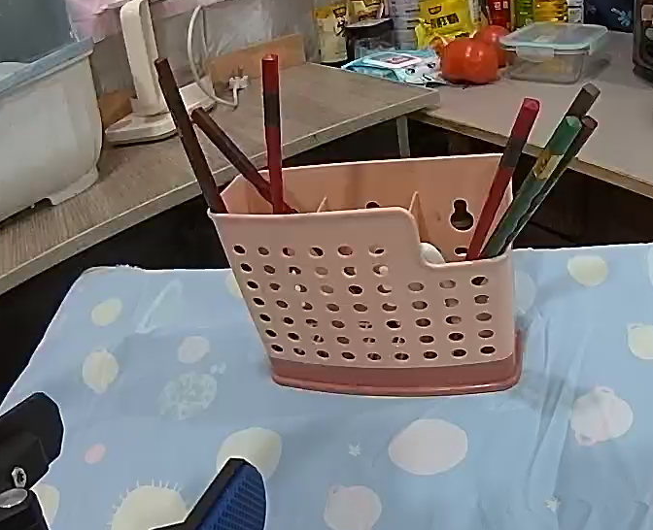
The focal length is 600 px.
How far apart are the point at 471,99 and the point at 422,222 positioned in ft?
1.679

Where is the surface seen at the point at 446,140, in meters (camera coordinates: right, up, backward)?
(0.184, 0.199, -0.928)

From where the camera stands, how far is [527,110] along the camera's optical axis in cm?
24.4

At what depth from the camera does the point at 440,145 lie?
92.3cm

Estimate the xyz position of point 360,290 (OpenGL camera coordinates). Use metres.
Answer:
(0.021, -0.016, -0.378)

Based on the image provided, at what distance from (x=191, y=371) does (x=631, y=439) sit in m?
0.341

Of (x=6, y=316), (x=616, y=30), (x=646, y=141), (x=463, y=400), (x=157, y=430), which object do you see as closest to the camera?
(x=463, y=400)

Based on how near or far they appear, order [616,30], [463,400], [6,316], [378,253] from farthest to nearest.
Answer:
[616,30] → [6,316] → [463,400] → [378,253]

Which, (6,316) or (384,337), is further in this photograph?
(6,316)

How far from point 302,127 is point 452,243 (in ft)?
1.396

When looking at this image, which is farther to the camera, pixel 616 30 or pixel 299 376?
pixel 616 30

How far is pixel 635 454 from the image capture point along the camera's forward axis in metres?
0.311

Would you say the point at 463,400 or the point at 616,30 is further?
the point at 616,30

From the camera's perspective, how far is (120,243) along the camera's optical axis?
73.6 cm

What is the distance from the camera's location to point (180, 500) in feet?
1.230

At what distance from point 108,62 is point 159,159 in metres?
0.285

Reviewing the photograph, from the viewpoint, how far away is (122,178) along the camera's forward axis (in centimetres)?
76.2

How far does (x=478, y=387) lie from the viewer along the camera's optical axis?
0.395 metres

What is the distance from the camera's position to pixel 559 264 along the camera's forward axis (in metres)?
0.471

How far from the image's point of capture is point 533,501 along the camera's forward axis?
309 millimetres

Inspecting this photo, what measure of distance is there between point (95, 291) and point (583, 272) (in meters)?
0.482

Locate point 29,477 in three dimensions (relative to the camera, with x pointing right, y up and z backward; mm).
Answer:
(-80, -51, -135)

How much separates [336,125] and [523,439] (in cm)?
51.6
